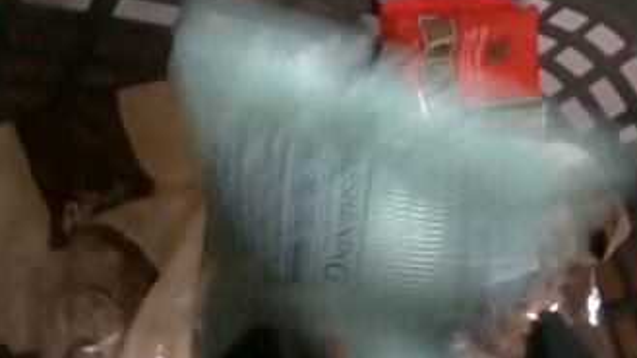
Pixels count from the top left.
Query: Tell me the distance from the viewpoint to the spot at x=157, y=217.
Result: approx. 27.2 centimeters
Query: Range to the spot at x=119, y=279?
Result: approx. 27.5 centimeters
Query: Along the viewing direction, how far away is the spot at x=252, y=2?
Result: approx. 26.8 centimeters
